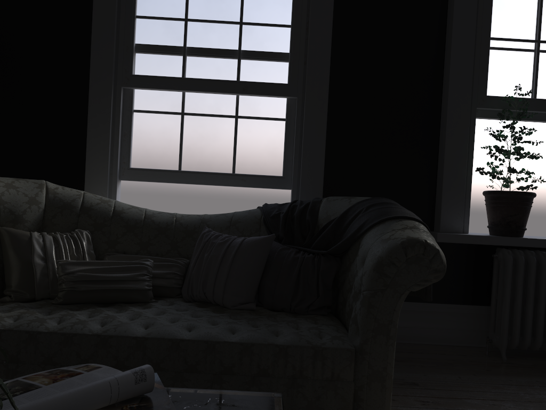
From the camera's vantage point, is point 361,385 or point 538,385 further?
point 538,385

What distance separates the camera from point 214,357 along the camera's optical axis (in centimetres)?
215

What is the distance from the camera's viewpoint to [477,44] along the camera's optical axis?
3.69 m

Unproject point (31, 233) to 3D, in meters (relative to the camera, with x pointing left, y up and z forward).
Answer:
(1.43, -0.11, 2.79)

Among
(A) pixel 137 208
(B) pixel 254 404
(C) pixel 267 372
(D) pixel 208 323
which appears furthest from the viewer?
(A) pixel 137 208

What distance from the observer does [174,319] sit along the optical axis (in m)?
2.43

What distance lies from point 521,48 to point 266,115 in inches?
81.7

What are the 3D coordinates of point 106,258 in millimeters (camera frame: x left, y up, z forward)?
(1050, -275, 2978)

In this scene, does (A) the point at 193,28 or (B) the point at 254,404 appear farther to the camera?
(A) the point at 193,28

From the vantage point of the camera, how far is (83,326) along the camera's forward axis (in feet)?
7.28

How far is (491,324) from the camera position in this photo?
3.66m

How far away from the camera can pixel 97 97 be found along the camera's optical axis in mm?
3632

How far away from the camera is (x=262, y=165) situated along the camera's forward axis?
12.4 ft

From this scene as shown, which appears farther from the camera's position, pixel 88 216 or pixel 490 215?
pixel 490 215

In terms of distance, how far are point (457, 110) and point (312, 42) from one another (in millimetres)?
1240

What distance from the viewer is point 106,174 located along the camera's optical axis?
365cm

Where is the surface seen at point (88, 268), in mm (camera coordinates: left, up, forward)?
(1032, -300, 2642)

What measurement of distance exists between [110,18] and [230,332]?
8.77 ft

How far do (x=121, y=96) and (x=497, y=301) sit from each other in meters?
3.28

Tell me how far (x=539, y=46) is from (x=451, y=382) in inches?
105

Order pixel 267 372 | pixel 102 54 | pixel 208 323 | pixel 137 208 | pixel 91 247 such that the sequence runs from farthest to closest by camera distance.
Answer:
pixel 102 54 > pixel 137 208 > pixel 91 247 > pixel 208 323 > pixel 267 372

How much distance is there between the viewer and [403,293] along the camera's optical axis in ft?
7.04

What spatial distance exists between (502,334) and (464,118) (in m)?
1.65
